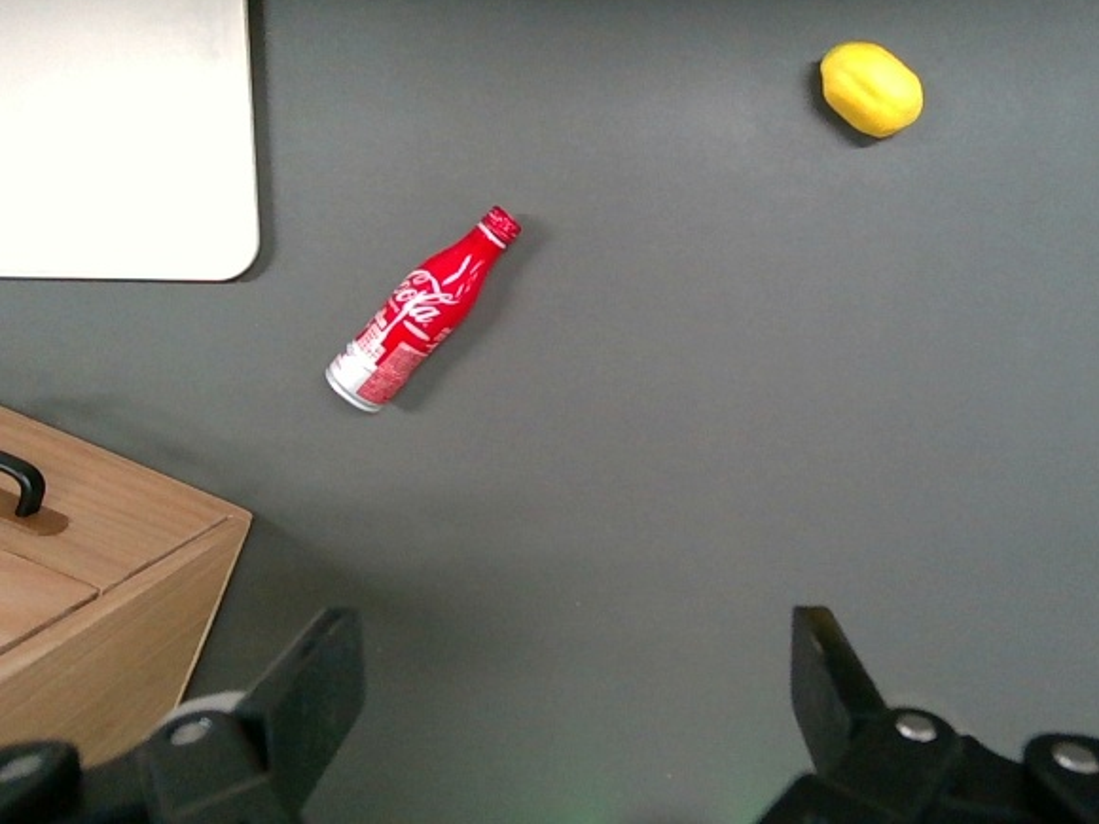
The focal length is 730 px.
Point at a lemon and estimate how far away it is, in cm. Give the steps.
Location: (872, 89)
Opposite edges: (830, 48), (908, 126)
Size in pixels = sqrt((908 - 830)^2 + (126 - 48)^2) = 110 px
True size ≈ 8.3 cm
Distance = focal length * true size / size in pixels = 730 * 8.3 / 110 = 55.1 cm
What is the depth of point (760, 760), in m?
0.644
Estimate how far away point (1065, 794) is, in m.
0.083
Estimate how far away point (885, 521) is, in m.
0.619
